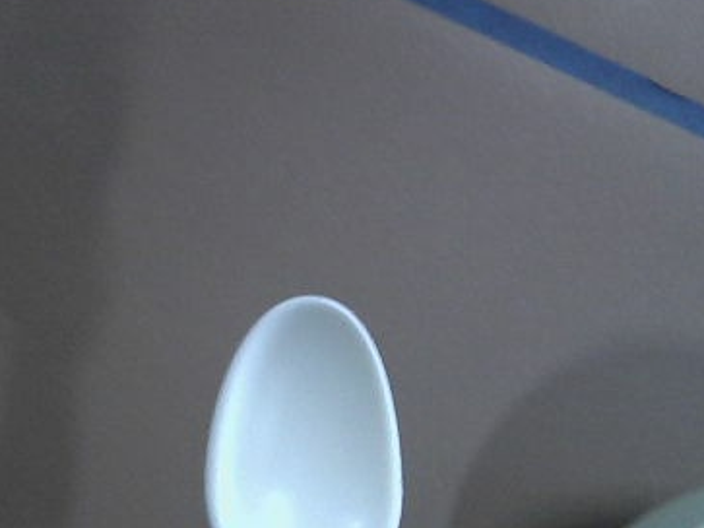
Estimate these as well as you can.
distance camera the point at (x=487, y=53)
Answer in centimetres.
Answer:
29
depth from camera for the point at (x=582, y=266)
Answer in centimetres.
Answer:
30
How far into the scene is the point at (x=619, y=152), counting from the camera in centimetres?
Answer:
30
Quick one: the point at (x=458, y=49) nearer the lens than the point at (x=235, y=490)?
Answer:
nope
